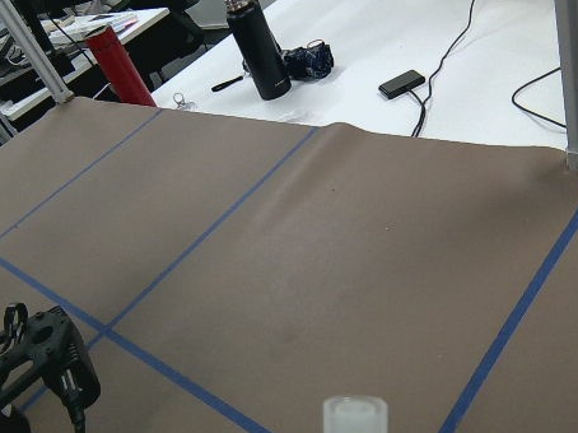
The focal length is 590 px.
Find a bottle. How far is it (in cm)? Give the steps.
Position in the image: (255, 38)
Opposite edges: (239, 46), (271, 33)
Size in the image = sqrt((271 - 239)**2 + (46 - 33)**2) = 35 px
Actual size ~ 6.7 cm
Depth = focal length * actual size / size in the image = 590 * 6.7 / 35 = 112.9 cm
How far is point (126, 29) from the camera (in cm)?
212.6
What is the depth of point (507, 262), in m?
0.524
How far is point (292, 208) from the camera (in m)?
0.709
